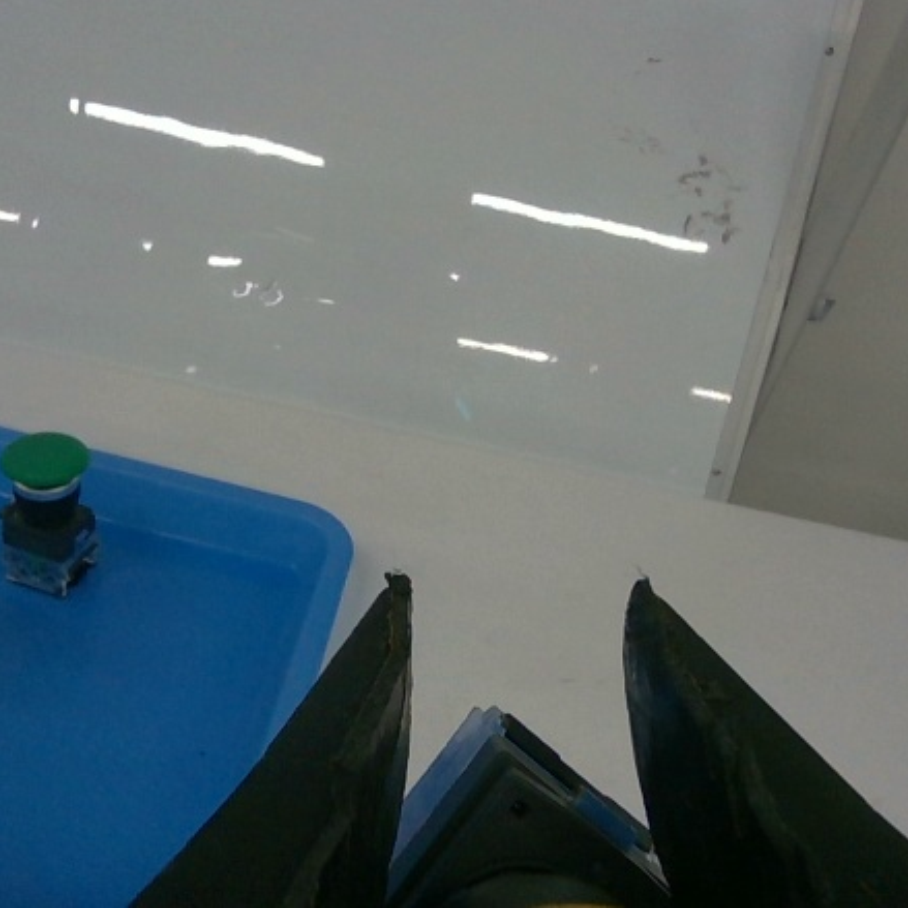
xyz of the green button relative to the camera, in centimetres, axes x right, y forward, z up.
(-18.3, 38.3, -1.3)
